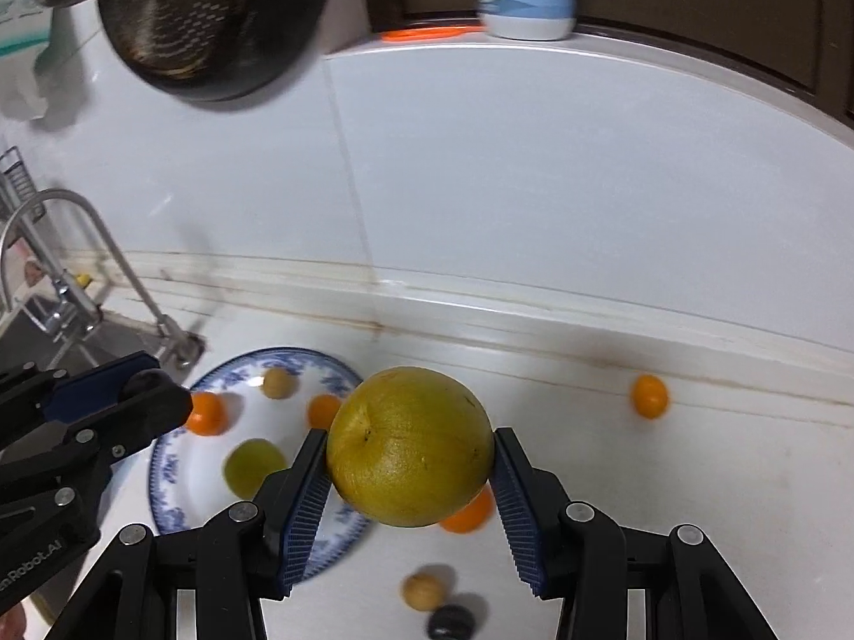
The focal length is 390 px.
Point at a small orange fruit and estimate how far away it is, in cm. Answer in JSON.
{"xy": [650, 397], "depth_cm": 26.2}
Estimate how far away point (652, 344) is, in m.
0.281
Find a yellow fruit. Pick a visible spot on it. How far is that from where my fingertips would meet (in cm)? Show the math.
Where the fingertips would meet: pixel (413, 439), depth ≈ 12.9 cm
Yellow fruit: pixel (410, 443), depth ≈ 9.5 cm
Forward = object depth - fingertip depth = 9.5 - 12.9 = -3.4 cm
Right of the fingertips ≈ -0.1 cm
Down from the fingertips ≈ -0.9 cm
Total distance = √(forward² + right² + down²) = √((-3.4)² + (-0.1)² + (-0.9)²) = 3.5 cm
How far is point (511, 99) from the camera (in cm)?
19.7
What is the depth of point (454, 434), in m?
0.098
